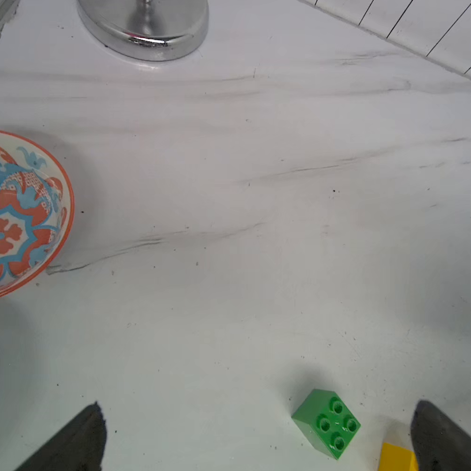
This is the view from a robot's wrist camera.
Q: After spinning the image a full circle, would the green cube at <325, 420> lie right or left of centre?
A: right
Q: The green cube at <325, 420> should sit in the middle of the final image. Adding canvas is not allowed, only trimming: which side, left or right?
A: left
